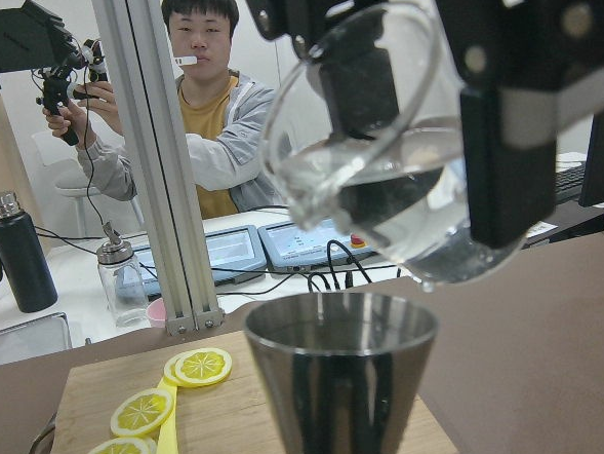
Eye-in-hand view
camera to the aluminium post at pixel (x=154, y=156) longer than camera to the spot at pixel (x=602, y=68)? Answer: Yes
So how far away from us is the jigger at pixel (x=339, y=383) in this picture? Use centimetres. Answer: 13 cm from the camera.
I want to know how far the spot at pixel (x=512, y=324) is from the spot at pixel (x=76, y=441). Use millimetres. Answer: 459 mm or so.
